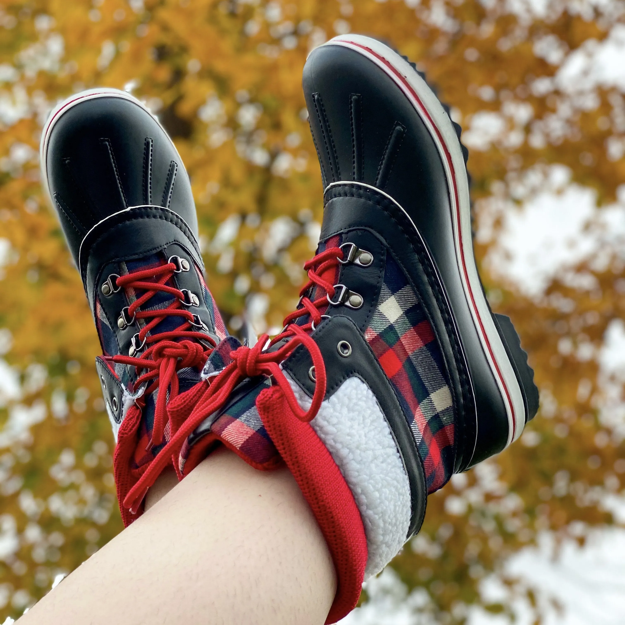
So is the rubber outsole at (x=458, y=216) further from the camera than 120 cm, would you say? Return JSON. Answer: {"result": false}
Is the red shoelace at (x=243, y=369) nearer than 70 cm to the camera or not? Return JSON. Answer: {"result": true}
What's the z-distance of the black leather upper at (x=422, y=189) from the camera? (Unit: cm) Return JSON. Answer: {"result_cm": 62.5}
